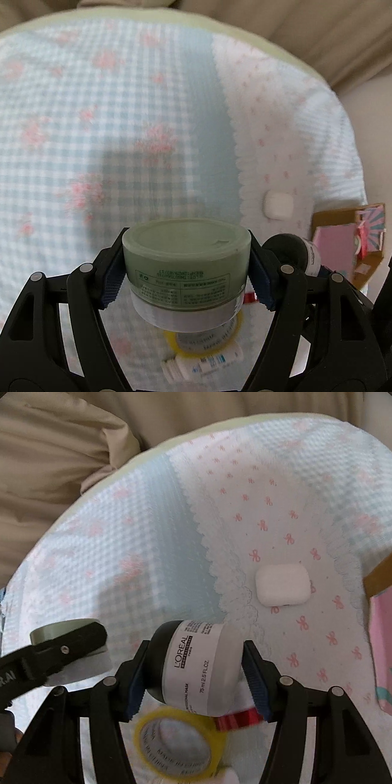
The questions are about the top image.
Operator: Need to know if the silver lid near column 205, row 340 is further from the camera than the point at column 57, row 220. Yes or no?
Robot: yes
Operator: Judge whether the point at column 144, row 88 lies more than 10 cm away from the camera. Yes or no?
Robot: yes
